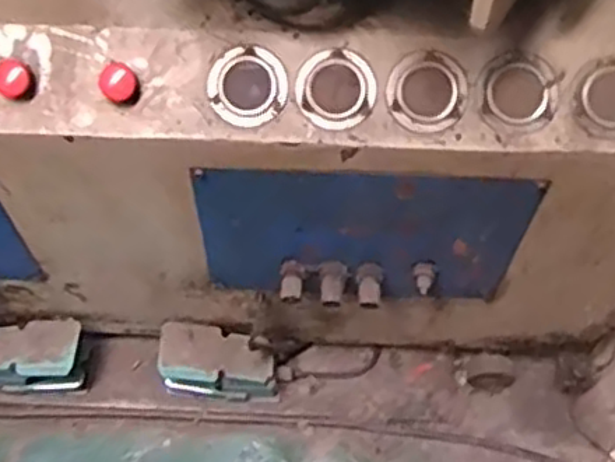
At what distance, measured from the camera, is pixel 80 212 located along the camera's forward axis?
1098mm

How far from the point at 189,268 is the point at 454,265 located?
39.5 cm

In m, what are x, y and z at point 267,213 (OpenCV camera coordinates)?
(-0.053, -0.023, 1.093)

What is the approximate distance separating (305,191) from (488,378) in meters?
0.633

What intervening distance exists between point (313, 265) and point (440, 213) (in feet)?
0.713

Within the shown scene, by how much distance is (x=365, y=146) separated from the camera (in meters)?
0.941

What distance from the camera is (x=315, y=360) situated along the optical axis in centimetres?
150.4

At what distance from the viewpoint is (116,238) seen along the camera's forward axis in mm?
1172

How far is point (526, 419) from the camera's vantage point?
4.941 ft

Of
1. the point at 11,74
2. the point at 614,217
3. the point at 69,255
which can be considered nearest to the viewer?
the point at 11,74

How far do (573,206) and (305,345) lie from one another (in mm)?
612

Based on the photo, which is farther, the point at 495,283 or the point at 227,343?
the point at 227,343

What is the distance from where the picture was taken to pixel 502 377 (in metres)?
1.490

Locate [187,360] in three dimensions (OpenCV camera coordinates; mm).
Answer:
(-203, 219, 1403)

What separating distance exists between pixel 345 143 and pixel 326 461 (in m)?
0.712

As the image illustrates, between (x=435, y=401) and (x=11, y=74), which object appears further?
(x=435, y=401)

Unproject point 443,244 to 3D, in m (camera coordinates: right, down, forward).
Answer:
(0.186, 0.018, 1.136)

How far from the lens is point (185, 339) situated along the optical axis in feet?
4.619

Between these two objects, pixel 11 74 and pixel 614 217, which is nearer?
pixel 11 74

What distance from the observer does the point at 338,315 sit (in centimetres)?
140.3

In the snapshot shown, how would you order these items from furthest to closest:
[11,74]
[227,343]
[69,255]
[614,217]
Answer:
[227,343], [69,255], [614,217], [11,74]

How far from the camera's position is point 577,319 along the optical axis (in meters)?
1.354

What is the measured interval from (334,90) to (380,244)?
0.977 ft
